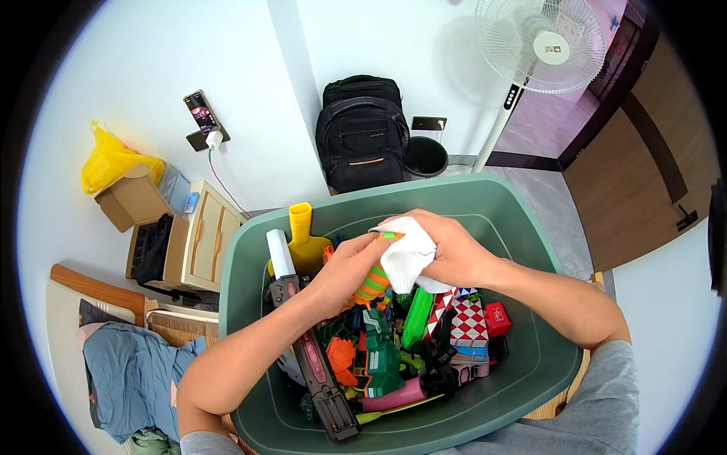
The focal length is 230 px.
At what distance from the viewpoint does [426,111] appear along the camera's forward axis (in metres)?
0.868

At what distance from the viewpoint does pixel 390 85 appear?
2.351ft

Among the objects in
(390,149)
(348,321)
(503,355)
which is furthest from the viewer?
(390,149)

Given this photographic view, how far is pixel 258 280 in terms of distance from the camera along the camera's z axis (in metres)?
0.396

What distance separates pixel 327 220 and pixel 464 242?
244mm

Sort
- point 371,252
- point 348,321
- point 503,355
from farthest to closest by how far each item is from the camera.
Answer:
point 503,355 > point 348,321 > point 371,252

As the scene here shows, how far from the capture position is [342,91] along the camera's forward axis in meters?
0.713

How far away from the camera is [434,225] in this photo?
25.2cm

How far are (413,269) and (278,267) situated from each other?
0.214 meters

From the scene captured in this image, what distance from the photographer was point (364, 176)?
2.865 ft

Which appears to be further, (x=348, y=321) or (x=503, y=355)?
(x=503, y=355)

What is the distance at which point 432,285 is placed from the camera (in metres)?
0.277

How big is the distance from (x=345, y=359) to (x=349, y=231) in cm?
22.4

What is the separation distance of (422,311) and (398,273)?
0.817ft

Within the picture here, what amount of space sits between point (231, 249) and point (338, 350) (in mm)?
233

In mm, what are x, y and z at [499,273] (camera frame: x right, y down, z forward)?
(146, 41, 237)

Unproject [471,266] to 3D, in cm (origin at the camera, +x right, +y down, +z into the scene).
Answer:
(10.8, 3.2, 23.9)

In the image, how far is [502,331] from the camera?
0.389 metres

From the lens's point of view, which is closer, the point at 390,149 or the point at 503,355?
the point at 503,355

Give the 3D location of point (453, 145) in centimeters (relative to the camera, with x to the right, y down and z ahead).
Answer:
(39.2, -44.2, 101.8)

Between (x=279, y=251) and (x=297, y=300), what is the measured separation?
5.83 inches

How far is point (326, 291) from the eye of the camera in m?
0.225
